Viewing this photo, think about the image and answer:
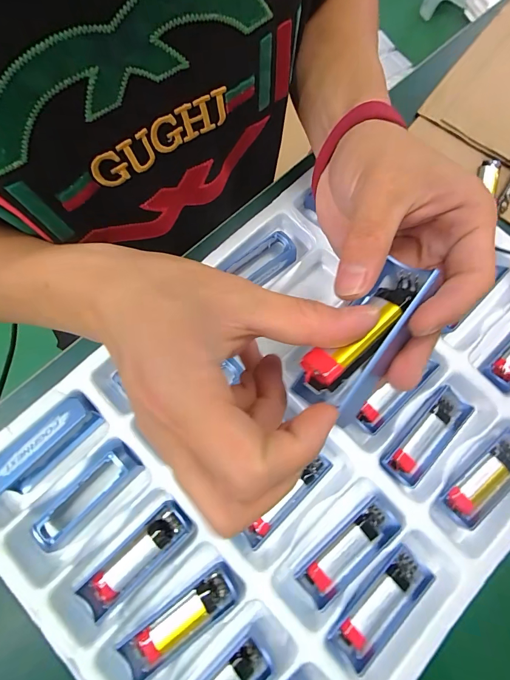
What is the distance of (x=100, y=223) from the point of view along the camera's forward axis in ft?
0.773

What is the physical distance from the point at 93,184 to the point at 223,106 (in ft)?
0.316

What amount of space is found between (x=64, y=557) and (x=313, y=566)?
181mm

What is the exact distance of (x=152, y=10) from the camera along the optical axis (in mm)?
160

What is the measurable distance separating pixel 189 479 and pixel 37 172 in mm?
182

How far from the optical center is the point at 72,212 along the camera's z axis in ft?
0.711

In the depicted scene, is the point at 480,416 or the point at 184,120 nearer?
the point at 184,120

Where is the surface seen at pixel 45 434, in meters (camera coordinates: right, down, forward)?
(-0.150, 0.068, 0.245)

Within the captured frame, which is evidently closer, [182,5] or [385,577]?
[182,5]

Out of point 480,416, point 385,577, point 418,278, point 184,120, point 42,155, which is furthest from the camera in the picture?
point 480,416

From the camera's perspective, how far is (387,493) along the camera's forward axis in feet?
0.822

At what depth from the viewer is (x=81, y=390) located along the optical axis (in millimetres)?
261

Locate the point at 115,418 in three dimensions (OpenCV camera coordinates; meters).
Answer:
(-0.105, 0.059, 0.256)

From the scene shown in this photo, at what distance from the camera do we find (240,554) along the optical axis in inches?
9.38

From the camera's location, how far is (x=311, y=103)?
0.823 feet

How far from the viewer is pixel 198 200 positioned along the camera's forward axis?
10.94 inches

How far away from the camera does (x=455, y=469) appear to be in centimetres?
25.9

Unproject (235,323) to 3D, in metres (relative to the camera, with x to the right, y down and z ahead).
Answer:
(-0.008, -0.006, 0.133)

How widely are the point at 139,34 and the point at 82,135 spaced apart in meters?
0.056

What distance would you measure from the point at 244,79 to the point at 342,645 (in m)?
0.377

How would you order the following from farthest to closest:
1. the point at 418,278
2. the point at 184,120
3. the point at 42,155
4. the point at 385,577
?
the point at 385,577, the point at 184,120, the point at 42,155, the point at 418,278

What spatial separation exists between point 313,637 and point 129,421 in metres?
0.191
